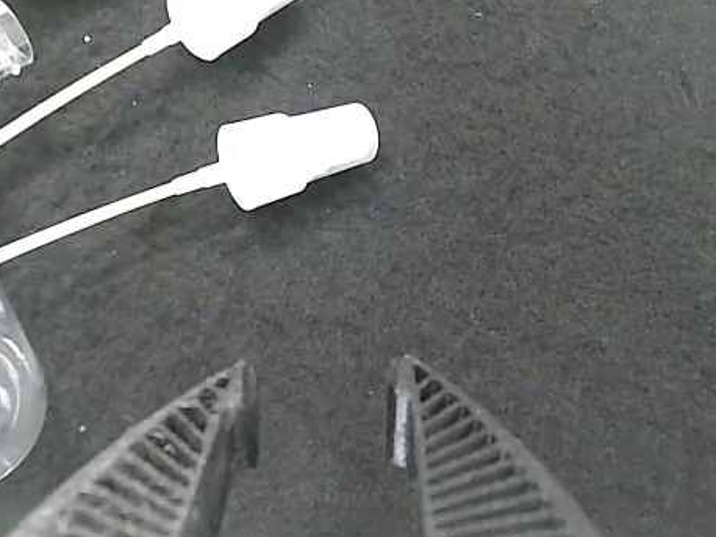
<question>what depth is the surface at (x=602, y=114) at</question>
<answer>Approximately 0.237 metres.</answer>
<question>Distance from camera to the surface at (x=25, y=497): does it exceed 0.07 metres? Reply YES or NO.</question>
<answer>YES.</answer>
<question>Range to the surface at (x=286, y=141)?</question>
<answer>Approximately 0.185 metres.</answer>
